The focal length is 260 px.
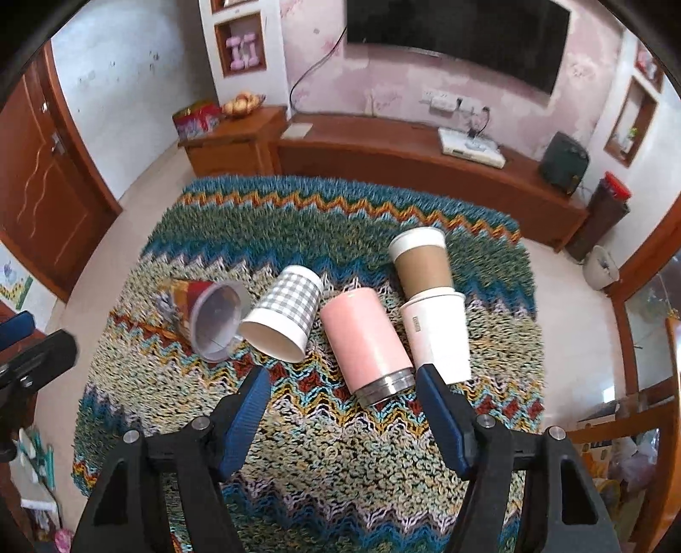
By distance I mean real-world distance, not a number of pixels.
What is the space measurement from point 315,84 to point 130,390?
1.54m

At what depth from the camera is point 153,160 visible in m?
1.61

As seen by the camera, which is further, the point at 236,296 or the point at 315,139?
the point at 315,139

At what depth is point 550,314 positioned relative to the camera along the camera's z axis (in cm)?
100.0

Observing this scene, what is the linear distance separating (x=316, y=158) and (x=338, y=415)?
3.900 ft

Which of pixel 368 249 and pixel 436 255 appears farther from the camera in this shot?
pixel 368 249

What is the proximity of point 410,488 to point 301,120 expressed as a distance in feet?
5.11

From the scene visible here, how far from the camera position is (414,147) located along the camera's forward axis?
1.02 meters

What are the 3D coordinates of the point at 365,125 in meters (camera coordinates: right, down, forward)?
(0.106, -0.900, 1.133)

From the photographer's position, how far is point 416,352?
238mm

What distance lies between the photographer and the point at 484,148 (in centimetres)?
98.1

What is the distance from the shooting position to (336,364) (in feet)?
0.90

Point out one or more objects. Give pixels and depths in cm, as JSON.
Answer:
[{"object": "knitted zigzag cloth", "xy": [341, 447], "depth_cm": 23.2}, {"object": "pink steel tumbler", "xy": [366, 340], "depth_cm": 22.8}, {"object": "grey checked paper cup", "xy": [285, 315], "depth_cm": 23.3}, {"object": "printed red cup", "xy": [204, 315], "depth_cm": 23.2}, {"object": "white paper cup", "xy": [439, 336], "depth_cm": 22.7}, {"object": "brown-sleeved cup", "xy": [422, 264], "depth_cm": 26.6}]

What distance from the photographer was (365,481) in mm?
211

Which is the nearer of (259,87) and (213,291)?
(213,291)

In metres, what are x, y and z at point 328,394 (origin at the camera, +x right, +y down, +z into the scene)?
(-0.017, 0.096, 0.257)

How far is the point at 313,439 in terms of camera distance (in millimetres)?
234

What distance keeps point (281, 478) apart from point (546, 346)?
1215 mm
